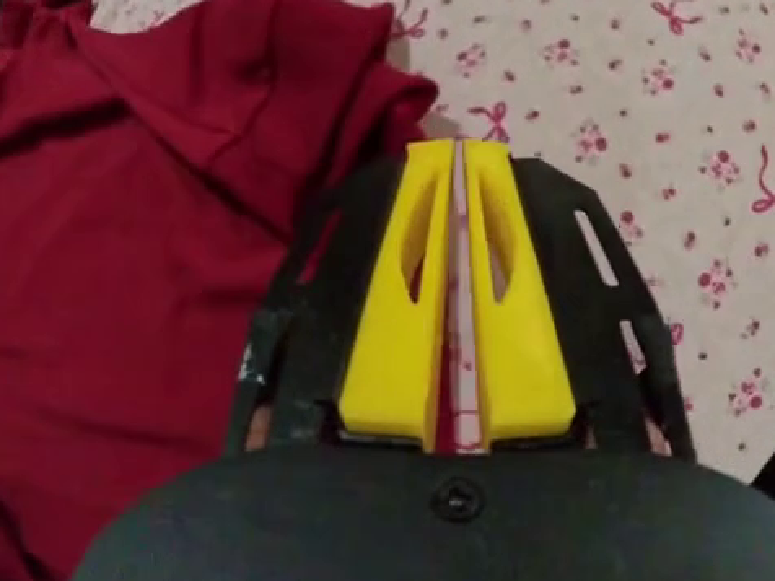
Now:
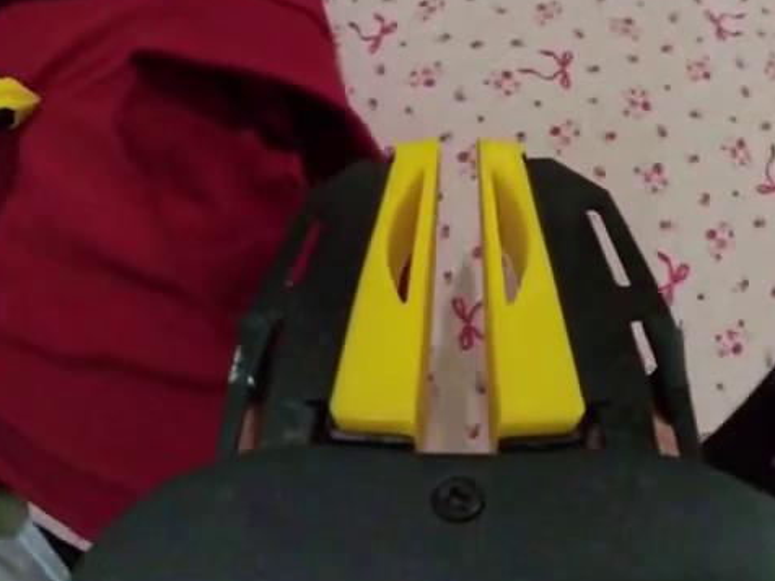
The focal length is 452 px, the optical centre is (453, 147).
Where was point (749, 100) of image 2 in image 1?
[725, 99]
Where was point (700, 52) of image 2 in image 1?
[655, 57]
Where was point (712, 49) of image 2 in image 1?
[668, 49]
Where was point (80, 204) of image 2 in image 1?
[75, 363]
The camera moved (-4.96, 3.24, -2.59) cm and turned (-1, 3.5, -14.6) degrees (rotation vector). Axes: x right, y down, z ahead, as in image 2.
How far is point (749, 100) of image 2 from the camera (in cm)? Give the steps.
Same point in image 1: (725, 99)
Lens distortion: too large to triangulate
Depth by eye ≈ 22.7 cm
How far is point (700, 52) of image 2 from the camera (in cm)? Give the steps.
Same point in image 1: (655, 57)
Lens distortion: too large to triangulate
Depth by eye ≈ 24.2 cm
